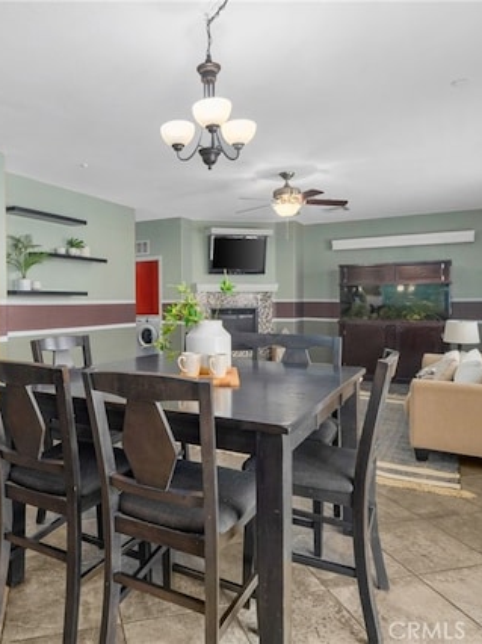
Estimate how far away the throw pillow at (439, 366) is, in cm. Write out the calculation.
Endpoints: (416, 378), (460, 353)
Actual size ≈ 43.3 cm
Apparent size = √((460 - 416)² + (378 - 353)²) = 51 px
Focal length ≈ 470 px
Distance = focal length × actual size / apparent size = 470 × 43.3 / 51 = 399.0 cm
